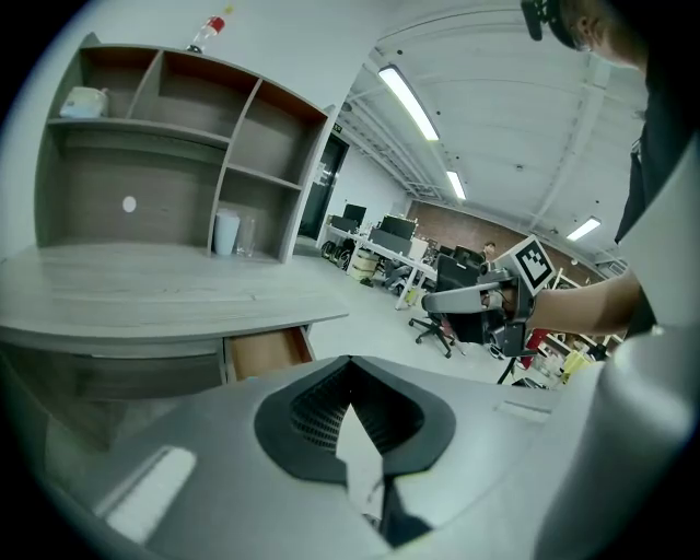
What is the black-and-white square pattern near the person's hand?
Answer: A fiducial marker tag
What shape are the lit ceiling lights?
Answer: Long, narrow rectangles
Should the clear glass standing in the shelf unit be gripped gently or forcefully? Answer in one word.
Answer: Gently
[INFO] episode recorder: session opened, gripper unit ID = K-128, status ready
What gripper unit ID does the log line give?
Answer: The log line gives the gripper unit ID as K-128.
The point at (218, 187) closer than the point at (196, 244)? (Y/N)
Answer: Y
